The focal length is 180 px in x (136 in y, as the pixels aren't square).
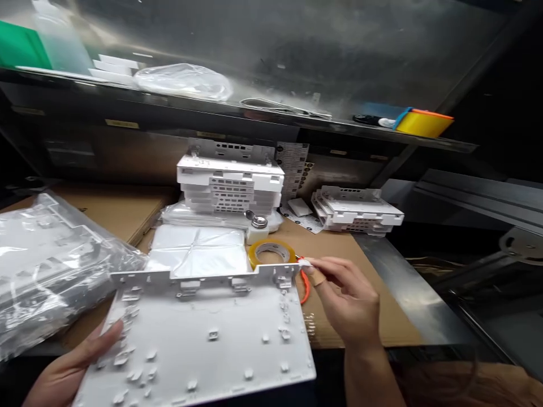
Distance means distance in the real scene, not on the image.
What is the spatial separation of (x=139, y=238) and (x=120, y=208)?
0.159 m

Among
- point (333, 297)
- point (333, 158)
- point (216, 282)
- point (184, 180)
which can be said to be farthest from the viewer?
point (333, 158)

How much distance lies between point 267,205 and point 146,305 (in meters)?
0.347

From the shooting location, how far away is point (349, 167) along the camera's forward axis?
62.8 cm

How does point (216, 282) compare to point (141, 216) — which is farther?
point (141, 216)

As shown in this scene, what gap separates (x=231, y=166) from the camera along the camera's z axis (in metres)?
0.394

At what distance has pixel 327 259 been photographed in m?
0.249

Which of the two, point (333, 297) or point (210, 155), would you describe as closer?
point (333, 297)

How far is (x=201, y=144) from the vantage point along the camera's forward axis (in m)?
0.449

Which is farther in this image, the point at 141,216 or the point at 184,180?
the point at 141,216

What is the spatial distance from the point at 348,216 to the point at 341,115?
373 millimetres

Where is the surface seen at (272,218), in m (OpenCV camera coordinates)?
(0.002, 0.060, 0.538)

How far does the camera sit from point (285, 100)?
0.440 m

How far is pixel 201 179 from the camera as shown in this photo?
380mm

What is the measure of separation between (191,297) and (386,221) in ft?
1.924

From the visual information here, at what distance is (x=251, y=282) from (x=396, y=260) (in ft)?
1.661

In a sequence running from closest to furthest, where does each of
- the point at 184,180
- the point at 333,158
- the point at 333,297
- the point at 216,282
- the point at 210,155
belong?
the point at 333,297 → the point at 216,282 → the point at 184,180 → the point at 210,155 → the point at 333,158

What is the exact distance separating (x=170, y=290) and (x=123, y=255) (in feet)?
0.377

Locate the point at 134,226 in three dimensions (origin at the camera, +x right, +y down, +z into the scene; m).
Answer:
(-0.352, 0.078, 0.440)

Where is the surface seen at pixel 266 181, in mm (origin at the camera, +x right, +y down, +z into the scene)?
(-12, -65, 404)

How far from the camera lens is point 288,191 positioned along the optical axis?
2.140ft

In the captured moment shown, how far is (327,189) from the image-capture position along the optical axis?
2.086ft

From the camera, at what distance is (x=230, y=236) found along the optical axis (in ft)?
1.576
